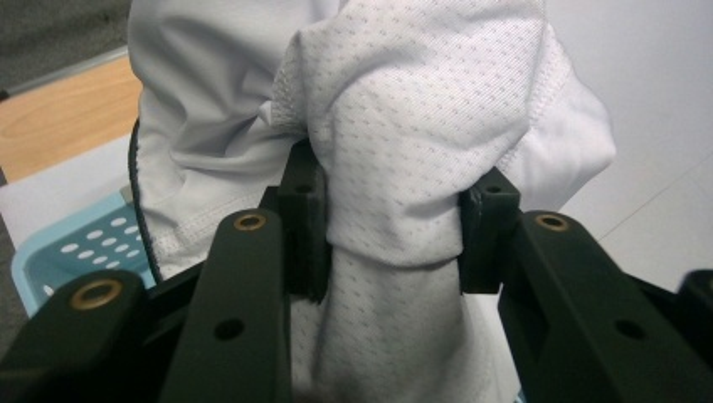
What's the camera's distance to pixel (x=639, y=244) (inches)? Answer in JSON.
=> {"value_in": 13.2}
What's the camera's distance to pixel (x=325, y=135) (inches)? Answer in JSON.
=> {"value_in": 3.3}
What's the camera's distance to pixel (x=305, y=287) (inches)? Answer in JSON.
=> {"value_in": 3.4}
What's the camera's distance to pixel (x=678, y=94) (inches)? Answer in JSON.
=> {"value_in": 15.8}
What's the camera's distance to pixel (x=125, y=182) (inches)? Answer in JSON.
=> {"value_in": 11.7}
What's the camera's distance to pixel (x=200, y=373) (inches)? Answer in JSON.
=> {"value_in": 1.9}
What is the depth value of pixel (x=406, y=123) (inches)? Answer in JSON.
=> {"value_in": 3.0}
